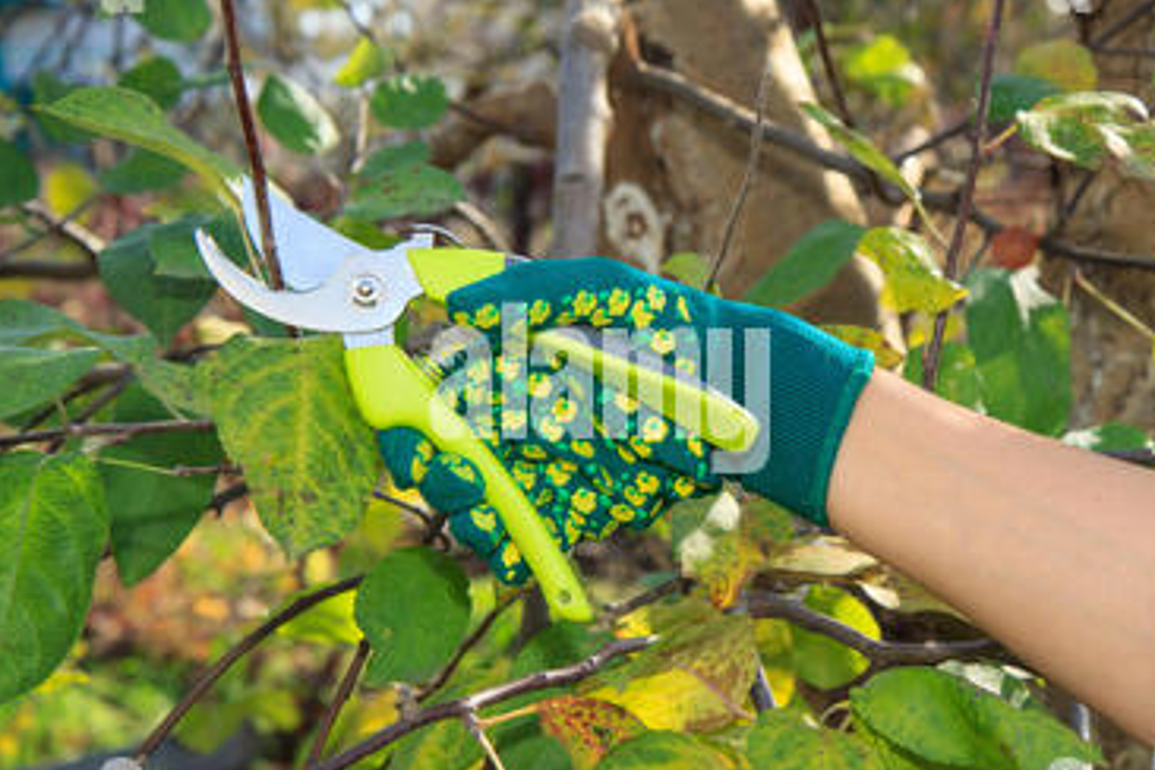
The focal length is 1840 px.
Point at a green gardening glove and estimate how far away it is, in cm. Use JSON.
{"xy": [623, 424], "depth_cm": 64.7}
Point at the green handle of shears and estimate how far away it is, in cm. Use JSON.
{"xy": [601, 361], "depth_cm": 62.9}
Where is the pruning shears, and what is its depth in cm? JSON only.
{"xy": [405, 386], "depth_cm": 63.0}
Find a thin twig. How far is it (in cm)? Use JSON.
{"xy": [421, 724], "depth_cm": 60.0}
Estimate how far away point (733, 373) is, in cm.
65.5
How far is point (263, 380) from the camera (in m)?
0.58
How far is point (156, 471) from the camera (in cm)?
68.7
